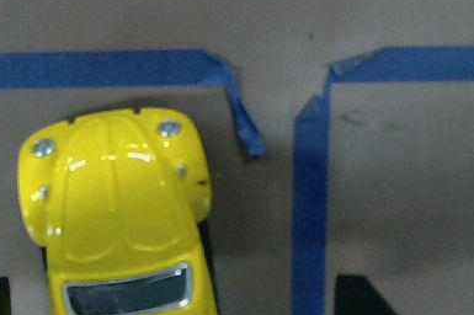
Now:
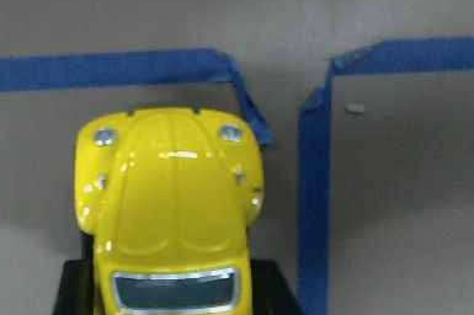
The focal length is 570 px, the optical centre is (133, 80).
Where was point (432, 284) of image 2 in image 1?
[436, 314]
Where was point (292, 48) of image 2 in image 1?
[288, 52]
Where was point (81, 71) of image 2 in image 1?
[63, 70]
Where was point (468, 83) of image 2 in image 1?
[473, 94]
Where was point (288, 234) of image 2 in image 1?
[282, 255]
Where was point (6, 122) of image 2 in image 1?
out of view
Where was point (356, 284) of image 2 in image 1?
hidden
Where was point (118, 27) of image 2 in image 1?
[104, 24]
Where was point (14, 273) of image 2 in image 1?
out of view
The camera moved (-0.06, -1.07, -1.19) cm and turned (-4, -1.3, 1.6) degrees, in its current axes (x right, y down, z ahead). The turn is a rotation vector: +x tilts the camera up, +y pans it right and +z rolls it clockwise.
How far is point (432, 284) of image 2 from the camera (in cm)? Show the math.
Match in image 1: (436, 314)
Lens distortion: small
With the camera's turn undone = (436, 314) rotated by (4, 1.3, -1.6) degrees = (451, 263)
Shift in y = 263 − 284 = -21 px
Pixels from centre = 263 − 80 = 183 px
Depth = (focal length × move down − pixels from centre × move ahead) / shift = (570 × (-1.07) − 183 × (-1.19)) / (-21) = (-609.9 − (-217.77)) / (-21) = -392.13 / (-21) = 18.7 cm
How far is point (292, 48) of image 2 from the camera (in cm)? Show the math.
Match in image 1: (288, 52)
Lens distortion: small
With the camera's turn undone = (288, 52) rotated by (4, 1.3, -1.6) degrees = (302, 7)
Shift in y = 7 − 48 = -41 px
Pixels from centre = 7 − 80 = -73 px
Depth = (focal length × move down − pixels from centre × move ahead) / shift = (570 × (-1.07) − (-73) × (-1.19)) / (-41) = (-609.9 − 86.87) / (-41) = -696.77 / (-41) = 17.0 cm
